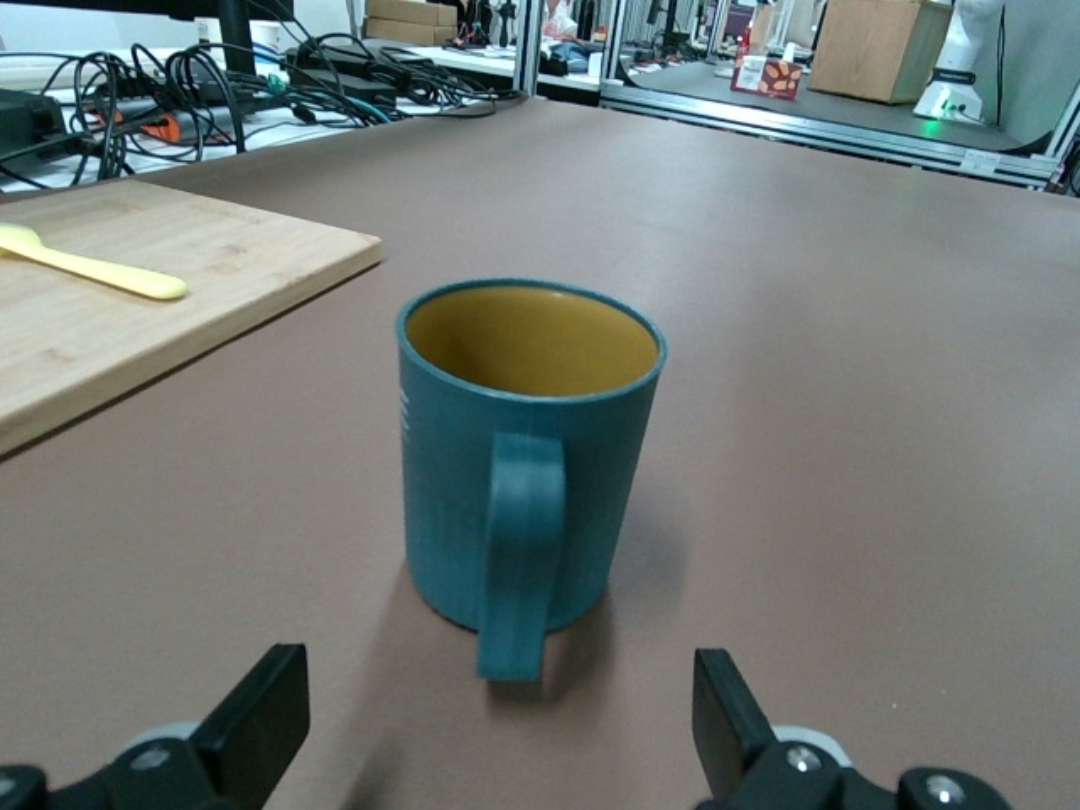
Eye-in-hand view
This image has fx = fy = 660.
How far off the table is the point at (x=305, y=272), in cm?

around 1.6 cm

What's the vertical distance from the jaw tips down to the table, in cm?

around 3.7 cm

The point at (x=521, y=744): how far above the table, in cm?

around 0.0 cm

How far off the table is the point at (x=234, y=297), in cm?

around 1.6 cm

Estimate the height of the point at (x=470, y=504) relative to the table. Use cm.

around 5.5 cm

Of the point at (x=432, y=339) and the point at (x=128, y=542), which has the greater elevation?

the point at (x=432, y=339)

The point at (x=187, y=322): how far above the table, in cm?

around 1.6 cm

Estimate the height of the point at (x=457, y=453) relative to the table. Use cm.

around 7.1 cm

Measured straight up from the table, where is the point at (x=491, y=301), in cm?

around 8.8 cm

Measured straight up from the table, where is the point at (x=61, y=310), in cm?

around 1.6 cm

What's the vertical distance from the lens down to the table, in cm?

around 17.8 cm

